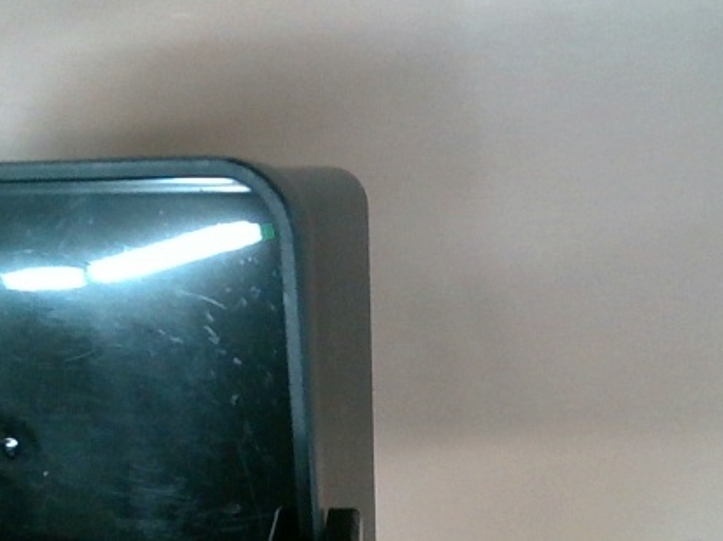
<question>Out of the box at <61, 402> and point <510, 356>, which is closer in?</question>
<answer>box at <61, 402></answer>
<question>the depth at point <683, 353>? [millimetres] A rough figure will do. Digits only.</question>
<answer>423</answer>
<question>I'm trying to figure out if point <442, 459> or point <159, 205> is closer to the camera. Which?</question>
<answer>point <159, 205></answer>
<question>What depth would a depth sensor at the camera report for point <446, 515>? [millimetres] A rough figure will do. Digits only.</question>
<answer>480</answer>
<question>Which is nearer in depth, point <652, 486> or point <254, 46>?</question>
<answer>point <254, 46></answer>
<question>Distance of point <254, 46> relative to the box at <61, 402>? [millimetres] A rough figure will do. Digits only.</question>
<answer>218</answer>
